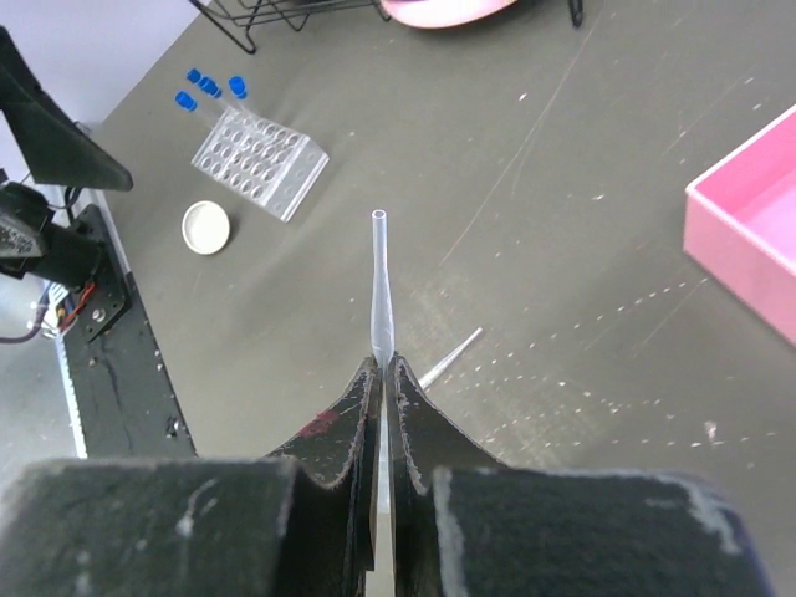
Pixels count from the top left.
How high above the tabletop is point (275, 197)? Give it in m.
0.026 m.
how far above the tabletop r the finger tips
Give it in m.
0.185 m.
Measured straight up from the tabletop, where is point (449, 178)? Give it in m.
0.000 m.
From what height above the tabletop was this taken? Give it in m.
0.314 m.
